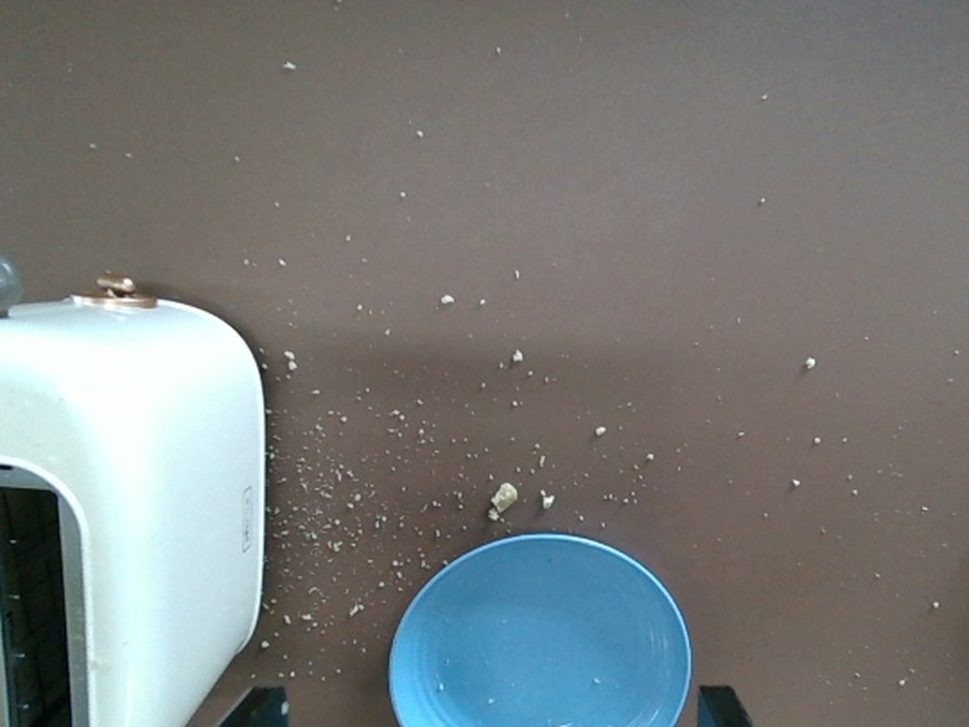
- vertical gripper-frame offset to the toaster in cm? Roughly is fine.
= 5 up
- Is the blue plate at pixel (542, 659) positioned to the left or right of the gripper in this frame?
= right
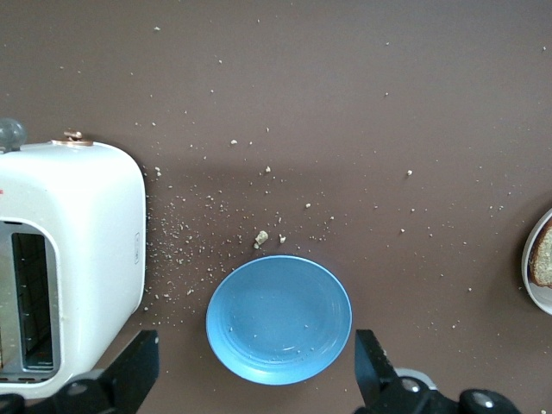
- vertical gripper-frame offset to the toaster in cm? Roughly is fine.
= 7 up
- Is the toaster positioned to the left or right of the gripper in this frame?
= left
